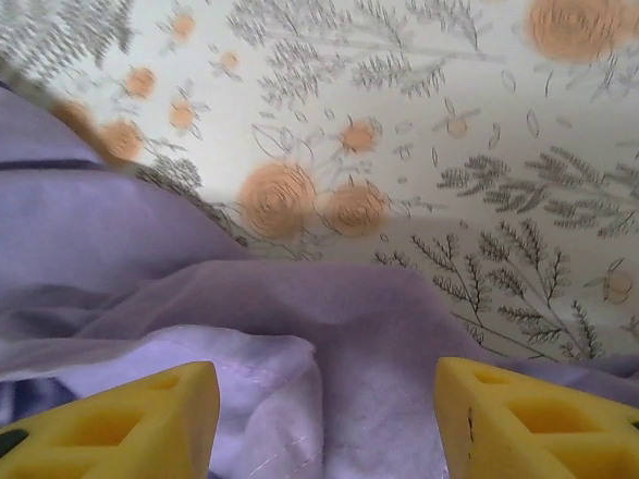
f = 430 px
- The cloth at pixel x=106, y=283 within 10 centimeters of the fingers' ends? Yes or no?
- no
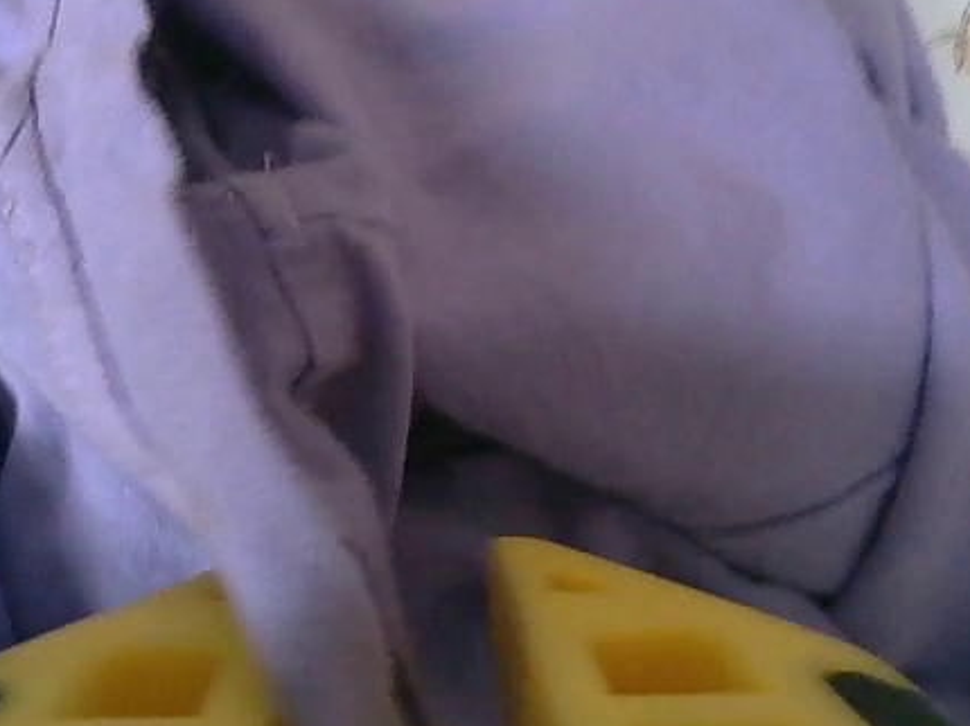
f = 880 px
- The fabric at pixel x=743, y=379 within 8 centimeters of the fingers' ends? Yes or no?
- yes
